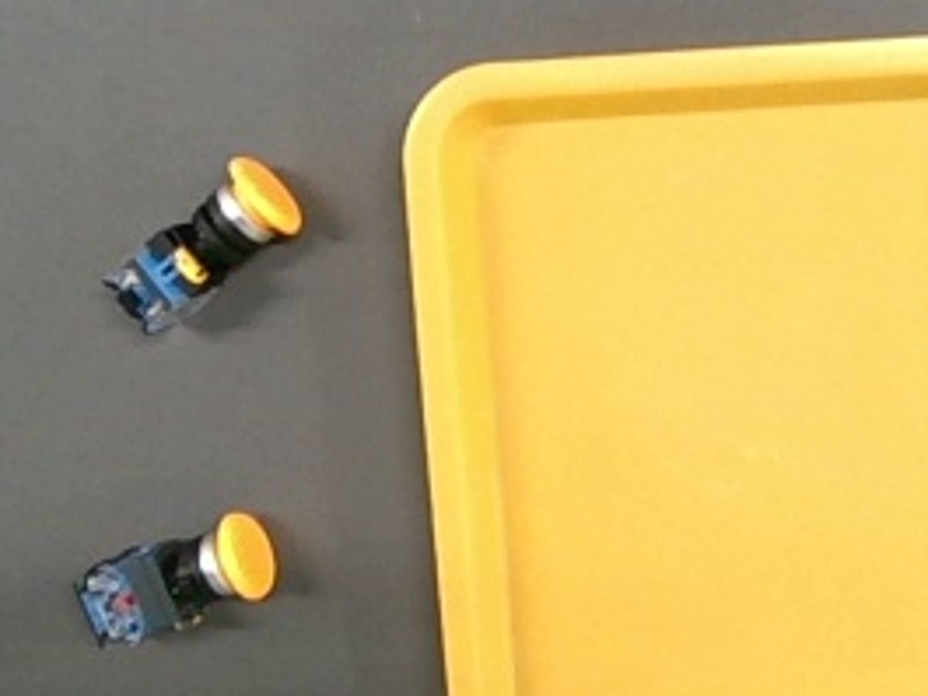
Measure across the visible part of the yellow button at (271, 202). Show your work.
Physical size ≈ 3.8 cm
Opposite edges: (232, 163), (298, 230)
Size in pixels = √((298 − 232)² + (230 − 163)²) = 94 px
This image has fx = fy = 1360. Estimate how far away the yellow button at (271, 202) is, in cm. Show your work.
Distance = focal length × physical size / size in pixels = 1360 × 3.8 / 94 = 55.0 cm
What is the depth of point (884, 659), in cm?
59.0
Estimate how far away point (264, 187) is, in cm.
55.4
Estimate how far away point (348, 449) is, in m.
0.594
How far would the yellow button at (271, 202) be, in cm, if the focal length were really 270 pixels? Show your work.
Distance = focal length × physical size / size in pixels = 270 × 3.8 / 94 = 10.9 cm
